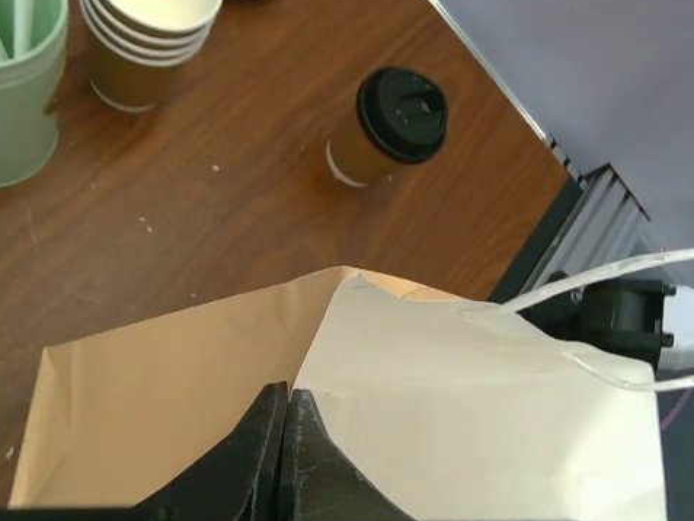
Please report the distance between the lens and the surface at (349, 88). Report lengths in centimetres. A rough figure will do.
Maybe 60 cm.
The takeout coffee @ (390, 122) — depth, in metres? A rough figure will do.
It's 0.48 m away.
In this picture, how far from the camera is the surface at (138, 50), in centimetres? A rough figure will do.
About 38 cm.
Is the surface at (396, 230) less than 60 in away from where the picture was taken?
Yep.
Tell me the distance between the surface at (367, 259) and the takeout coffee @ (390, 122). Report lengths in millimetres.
Approximately 139 mm.
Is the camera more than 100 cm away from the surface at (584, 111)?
Nope.
